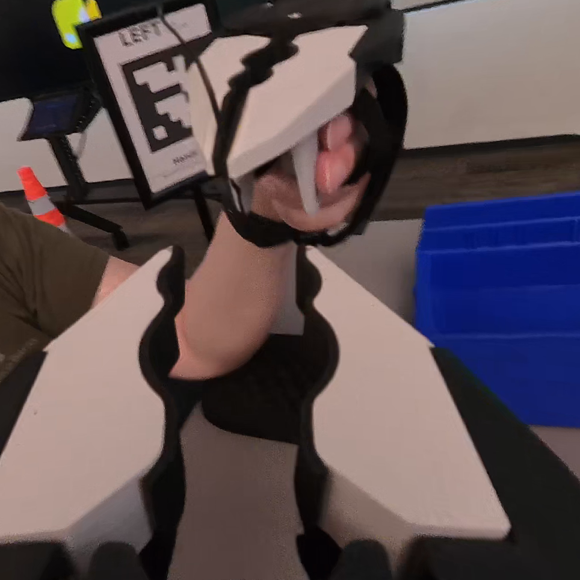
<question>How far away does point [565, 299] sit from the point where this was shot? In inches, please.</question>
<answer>Approximately 20.2 in.</answer>
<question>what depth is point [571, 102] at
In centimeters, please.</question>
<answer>That's 253.5 cm.</answer>
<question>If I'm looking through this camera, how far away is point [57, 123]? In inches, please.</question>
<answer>It's 61.4 in away.</answer>
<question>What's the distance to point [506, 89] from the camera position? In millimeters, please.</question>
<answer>Approximately 2580 mm.</answer>
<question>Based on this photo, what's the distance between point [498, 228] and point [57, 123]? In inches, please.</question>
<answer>It's about 60.3 in.</answer>
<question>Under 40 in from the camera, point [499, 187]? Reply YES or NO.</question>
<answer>NO</answer>
